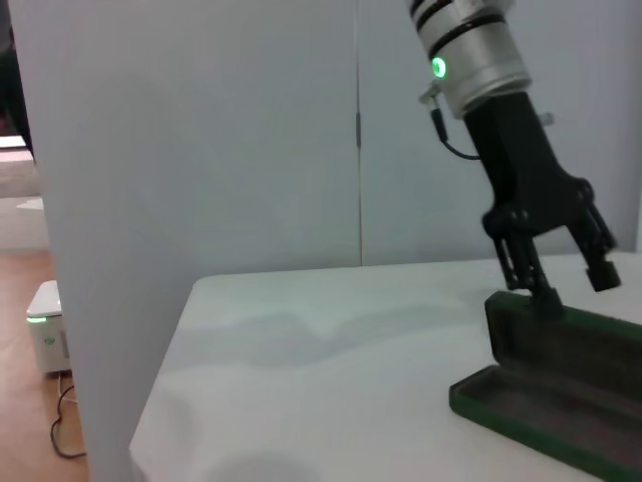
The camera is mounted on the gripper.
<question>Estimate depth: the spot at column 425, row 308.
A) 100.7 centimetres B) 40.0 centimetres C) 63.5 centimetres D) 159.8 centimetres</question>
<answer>C)</answer>
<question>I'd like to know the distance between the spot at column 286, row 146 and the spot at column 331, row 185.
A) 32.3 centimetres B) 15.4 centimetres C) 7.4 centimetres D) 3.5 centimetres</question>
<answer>C)</answer>
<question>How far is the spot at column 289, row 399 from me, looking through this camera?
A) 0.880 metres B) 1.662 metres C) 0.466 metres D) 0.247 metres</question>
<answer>C)</answer>
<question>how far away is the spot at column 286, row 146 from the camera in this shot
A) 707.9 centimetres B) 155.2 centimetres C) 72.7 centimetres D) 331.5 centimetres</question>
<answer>C)</answer>
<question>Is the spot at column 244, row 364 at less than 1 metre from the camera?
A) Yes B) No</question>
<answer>A)</answer>
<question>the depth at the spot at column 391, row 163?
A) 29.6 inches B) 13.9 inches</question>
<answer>A)</answer>
